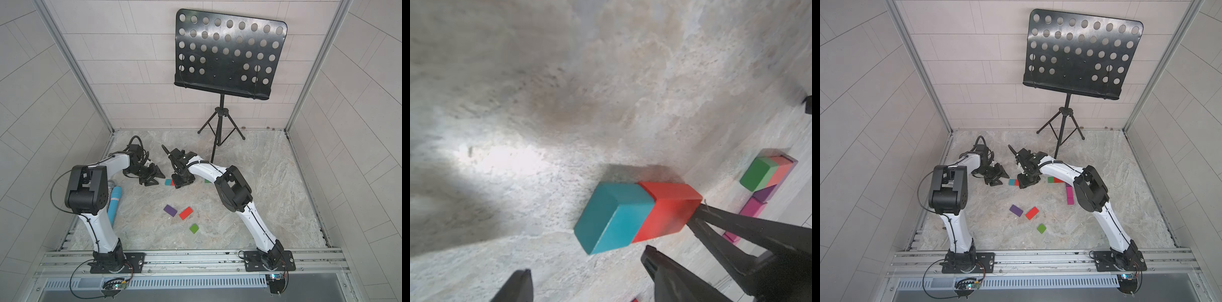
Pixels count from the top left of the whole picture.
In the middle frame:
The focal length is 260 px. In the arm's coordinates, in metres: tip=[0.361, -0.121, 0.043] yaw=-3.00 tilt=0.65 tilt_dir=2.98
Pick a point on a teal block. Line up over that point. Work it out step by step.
Teal block: at (614, 217)
Spot straight below the gripper: (556, 220)
Gap right in the image ~ 0.021 m
Gap up in the image ~ 0.001 m
Image right, in the arm's axes = (cos(yaw), sin(yaw)) = (cos(-3.00), sin(-3.00)) = (-0.990, -0.141)
Image up, in the arm's axes = (-sin(yaw), cos(yaw)) = (0.141, -0.990)
Move = gap right * image right + gap up * image up = 0.021 * (-0.990, -0.141) + 0.001 * (0.141, -0.990) = (-0.021, -0.004) m
Target = tip + move = (0.361, -0.121) + (-0.021, -0.004) = (0.340, -0.125) m
Distance to move = sqrt((-0.021)**2 + (-0.004)**2) = 0.021 m
Already lined up (within 0.02 m)? 0.021 >= 0.02, so no
